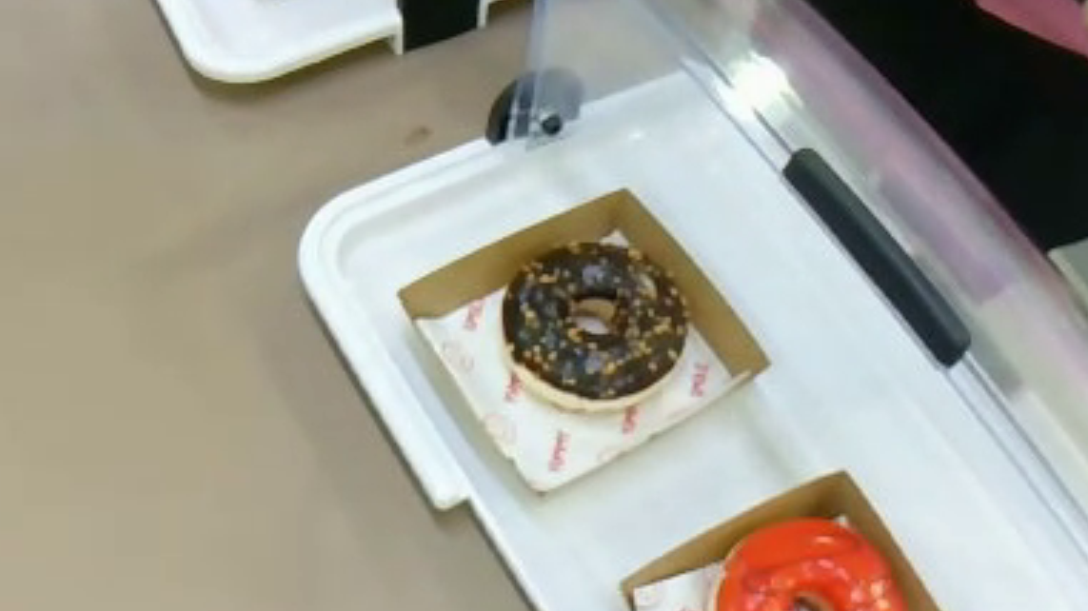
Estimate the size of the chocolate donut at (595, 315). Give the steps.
Actual size ~ 9.0 cm
Opposite edges: (504, 326), (686, 326)
Size in pixels = 686 - 504 = 182 px
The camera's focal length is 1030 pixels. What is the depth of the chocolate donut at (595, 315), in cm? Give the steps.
Depth = focal length * actual size / size in pixels = 1030 * 9.0 / 182 = 50.9 cm
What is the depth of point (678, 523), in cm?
49.5
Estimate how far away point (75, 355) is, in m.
0.49
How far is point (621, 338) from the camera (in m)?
0.50
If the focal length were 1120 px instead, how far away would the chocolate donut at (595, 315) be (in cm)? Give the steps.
Depth = focal length * actual size / size in pixels = 1120 * 9.0 / 182 = 55.4 cm
